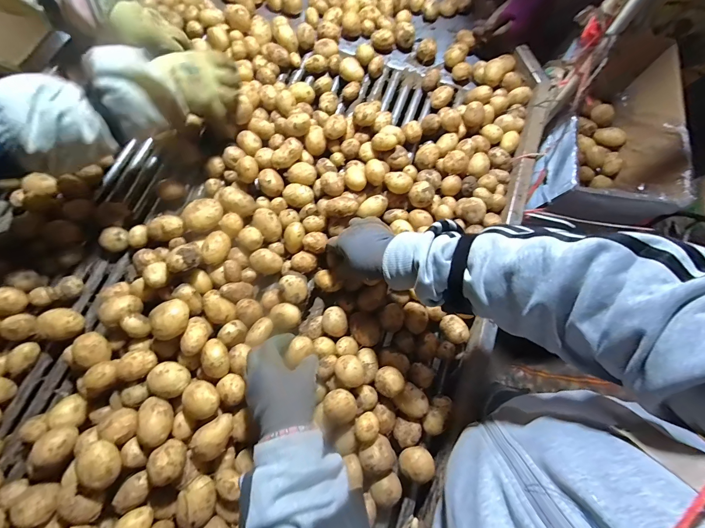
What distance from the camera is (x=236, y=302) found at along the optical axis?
545mm

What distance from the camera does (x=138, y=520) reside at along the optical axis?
41.6cm

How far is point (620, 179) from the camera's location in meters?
0.806

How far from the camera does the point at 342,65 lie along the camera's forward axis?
687 millimetres

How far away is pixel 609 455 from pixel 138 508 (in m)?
0.553

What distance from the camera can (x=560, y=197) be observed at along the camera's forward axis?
65.3cm

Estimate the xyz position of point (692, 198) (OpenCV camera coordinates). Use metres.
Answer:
(0.648, -0.125, 0.596)

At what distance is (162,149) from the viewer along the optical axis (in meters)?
0.637

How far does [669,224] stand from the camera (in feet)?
3.123

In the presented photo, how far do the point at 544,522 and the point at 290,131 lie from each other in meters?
0.636

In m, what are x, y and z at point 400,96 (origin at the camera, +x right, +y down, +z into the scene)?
(0.109, -0.384, 0.716)

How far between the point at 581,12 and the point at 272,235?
2.216 feet

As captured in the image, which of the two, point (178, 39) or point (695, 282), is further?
point (178, 39)

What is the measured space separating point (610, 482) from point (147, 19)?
2.918ft

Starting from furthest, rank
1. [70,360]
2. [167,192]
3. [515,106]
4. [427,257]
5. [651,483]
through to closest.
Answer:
[515,106], [167,192], [70,360], [427,257], [651,483]

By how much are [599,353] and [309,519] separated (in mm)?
306

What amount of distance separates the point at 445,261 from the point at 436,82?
0.523 meters

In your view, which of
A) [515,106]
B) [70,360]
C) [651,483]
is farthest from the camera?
[515,106]

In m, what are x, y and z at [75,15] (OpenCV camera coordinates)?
(-0.487, -0.438, 0.549)

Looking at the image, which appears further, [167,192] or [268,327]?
[167,192]

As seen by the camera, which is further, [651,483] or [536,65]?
[536,65]

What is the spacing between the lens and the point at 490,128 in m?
0.642

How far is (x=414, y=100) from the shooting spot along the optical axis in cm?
71.5
